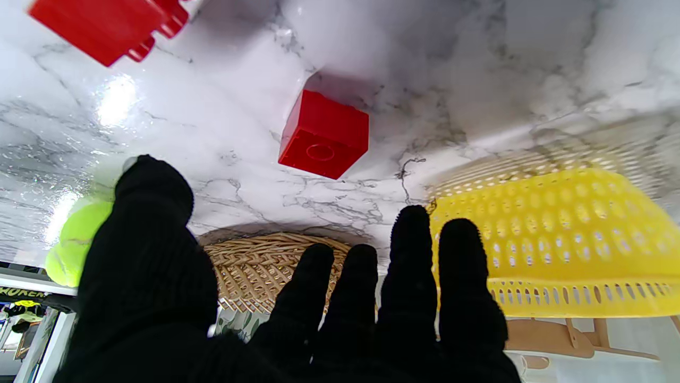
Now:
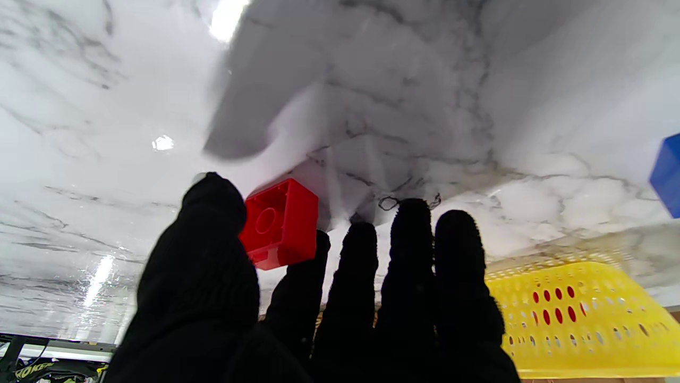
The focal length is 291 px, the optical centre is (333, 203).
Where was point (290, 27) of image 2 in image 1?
out of view
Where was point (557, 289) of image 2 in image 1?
[547, 193]
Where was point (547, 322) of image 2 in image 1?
[531, 229]
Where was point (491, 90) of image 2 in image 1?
out of view
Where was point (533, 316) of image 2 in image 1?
[513, 223]
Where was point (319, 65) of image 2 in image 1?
out of view
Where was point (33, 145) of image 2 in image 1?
out of view
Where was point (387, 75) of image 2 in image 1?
out of view
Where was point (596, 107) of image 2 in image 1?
out of view
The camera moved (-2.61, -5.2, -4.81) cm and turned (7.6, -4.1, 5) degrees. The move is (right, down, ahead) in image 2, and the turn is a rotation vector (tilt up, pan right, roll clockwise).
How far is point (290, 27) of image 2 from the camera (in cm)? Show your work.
Match in image 1: out of view, so can't triangulate
Depth by eye ≈ 7.4 cm
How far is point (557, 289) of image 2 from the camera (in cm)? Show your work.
Match in image 1: (547, 193)
Lens distortion: small
Without the rotation = (547, 193) rotated by (-7.6, 4.1, -5) degrees = (581, 211)
Parallax in y = 211 - 289 = -78 px
Pixels from centre = 211 - 203 = 8 px
Depth = (focal length × move down - pixels from centre × move ahead) / parallax = (291 × (-5.2) - 8 × (-4.81)) / (-78) = (-1513.2 - (-38.48)) / (-78) = -1474.72 / (-78) = 18.9 cm
